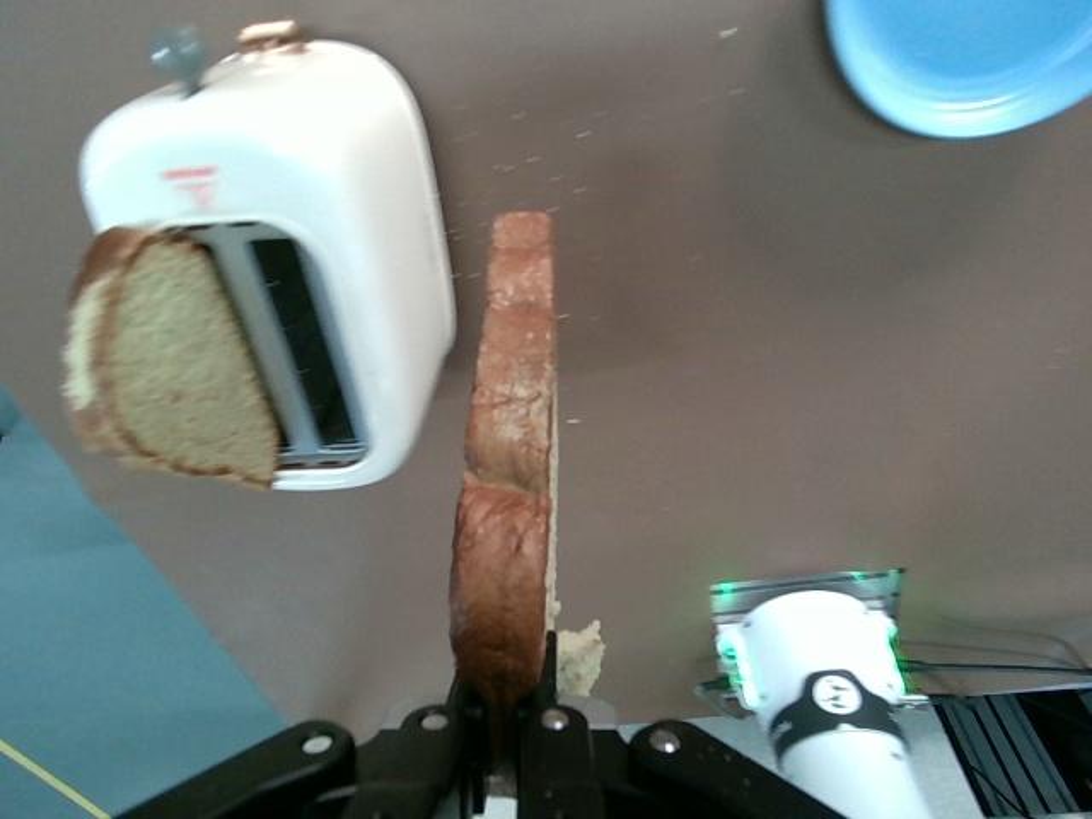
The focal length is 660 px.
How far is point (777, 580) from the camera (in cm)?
68.6
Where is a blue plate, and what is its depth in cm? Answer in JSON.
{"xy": [958, 69], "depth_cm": 39.5}
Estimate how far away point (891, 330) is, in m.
0.509
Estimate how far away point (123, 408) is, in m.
0.269
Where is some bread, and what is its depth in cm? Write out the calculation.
Pixel: (164, 391)
Opposite edges: (161, 468), (194, 244)
Span in the image = √((194 - 161)² + (468 - 244)²) = 226 px
Physical span ≈ 10.5 cm
Depth = focal length · physical span / span in the image = 660 · 10.5 / 226 = 30.7 cm
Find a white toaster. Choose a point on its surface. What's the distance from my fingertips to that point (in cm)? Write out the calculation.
Where the fingertips would meet: at (510, 666), depth ≈ 16.4 cm
White toaster: at (290, 162), depth ≈ 28.4 cm
Forward = object depth - fingertip depth = 28.4 - 16.4 = 12.0 cm
Right of the fingertips ≈ -10.2 cm
Down from the fingertips ≈ -17.2 cm
Distance = √(forward² + right² + down²) = √(12.0² + (-10.2)² + (-17.2)²) = 23.3 cm
